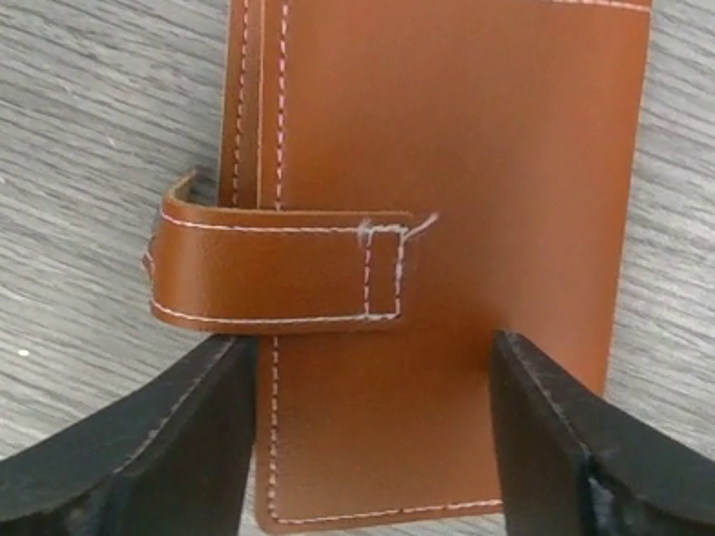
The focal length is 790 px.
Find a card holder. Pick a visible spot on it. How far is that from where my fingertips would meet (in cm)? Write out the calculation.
Where the fingertips would meet: at (367, 351), depth ≈ 14.9 cm
Card holder: at (445, 132), depth ≈ 13.7 cm
Ahead = object depth - fingertip depth = 13.7 - 14.9 = -1.2 cm
Right of the fingertips ≈ 1.4 cm
Down from the fingertips ≈ -3.9 cm
Total distance = sqrt(ahead^2 + right^2 + down^2) = sqrt((-1.2)^2 + 1.4^2 + (-3.9)^2) = 4.3 cm
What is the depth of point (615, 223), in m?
0.151
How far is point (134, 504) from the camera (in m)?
0.076
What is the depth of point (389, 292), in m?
0.139
